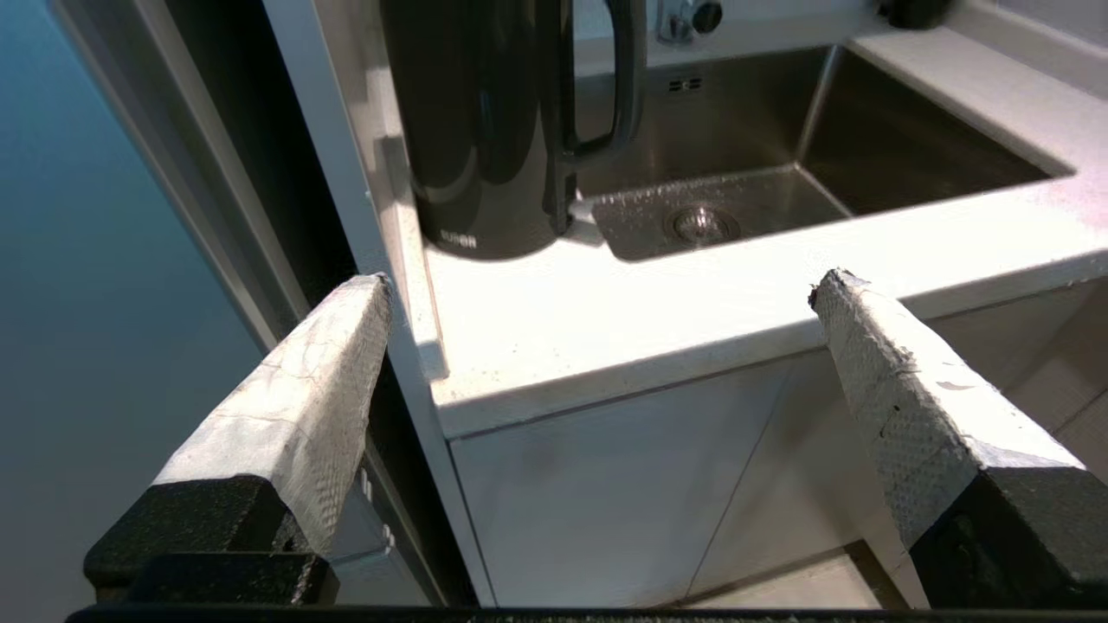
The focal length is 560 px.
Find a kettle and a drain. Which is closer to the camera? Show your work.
Kettle: at (479, 50), depth ~ 35.2 cm
Drain: at (698, 223), depth ~ 86.3 cm
Depths: 35.2 < 86.3
Answer: kettle
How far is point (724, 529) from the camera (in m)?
0.776
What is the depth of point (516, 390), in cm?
39.2
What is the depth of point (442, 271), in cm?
47.1
